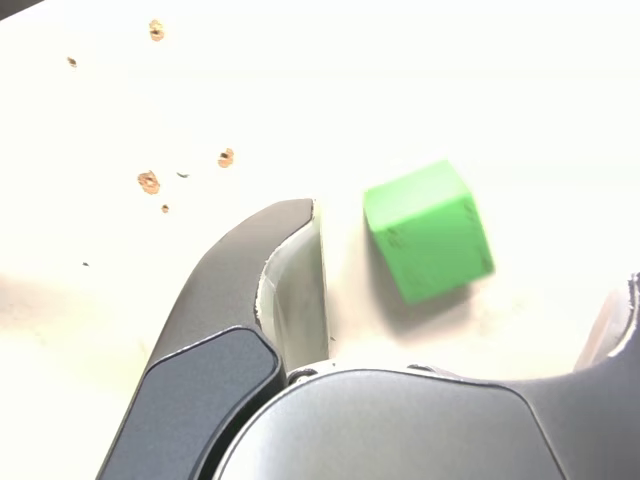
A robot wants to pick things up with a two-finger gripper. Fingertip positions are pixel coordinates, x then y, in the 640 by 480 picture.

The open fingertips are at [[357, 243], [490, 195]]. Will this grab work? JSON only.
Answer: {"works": true}

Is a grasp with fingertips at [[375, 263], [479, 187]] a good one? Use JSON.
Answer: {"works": true}

